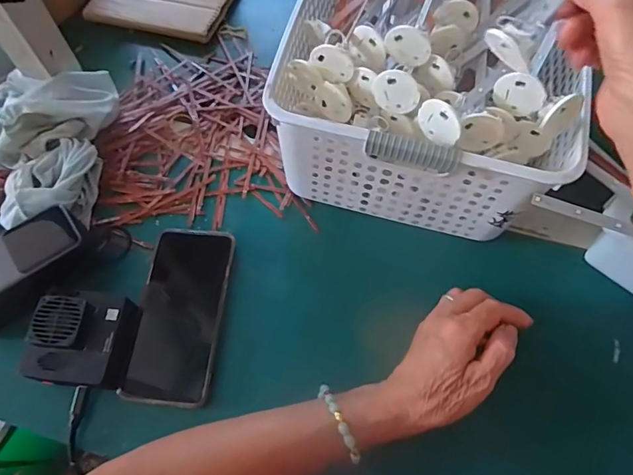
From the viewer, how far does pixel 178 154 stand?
1.640 ft

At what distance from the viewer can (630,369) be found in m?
0.396

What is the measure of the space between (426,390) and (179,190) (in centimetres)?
31.3

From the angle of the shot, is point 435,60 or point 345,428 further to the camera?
point 435,60

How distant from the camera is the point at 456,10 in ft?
1.324

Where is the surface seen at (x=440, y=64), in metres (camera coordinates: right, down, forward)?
(0.102, -0.143, 0.378)

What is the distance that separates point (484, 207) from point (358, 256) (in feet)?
0.418

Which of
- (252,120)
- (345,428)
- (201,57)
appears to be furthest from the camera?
(201,57)

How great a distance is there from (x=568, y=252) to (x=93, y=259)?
1.504 ft

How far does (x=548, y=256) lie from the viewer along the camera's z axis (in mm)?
459

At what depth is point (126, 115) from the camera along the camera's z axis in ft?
1.668

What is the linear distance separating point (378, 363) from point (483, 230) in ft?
0.518

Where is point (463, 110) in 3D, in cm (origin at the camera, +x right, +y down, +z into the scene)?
(11.6, -10.0, 36.1)

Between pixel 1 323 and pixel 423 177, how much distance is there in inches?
16.01

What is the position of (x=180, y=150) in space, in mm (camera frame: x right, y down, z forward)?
(-152, -97, 502)

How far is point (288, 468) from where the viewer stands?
12.96 inches

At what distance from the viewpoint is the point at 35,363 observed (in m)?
0.370

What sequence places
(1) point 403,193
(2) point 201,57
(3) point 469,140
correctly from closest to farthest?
1. (3) point 469,140
2. (1) point 403,193
3. (2) point 201,57

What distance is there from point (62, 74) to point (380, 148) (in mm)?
335

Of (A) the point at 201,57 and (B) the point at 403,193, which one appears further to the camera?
(A) the point at 201,57

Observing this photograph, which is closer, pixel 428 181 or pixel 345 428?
pixel 345 428

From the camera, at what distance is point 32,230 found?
1.295 feet

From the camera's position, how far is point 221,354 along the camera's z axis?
397 millimetres
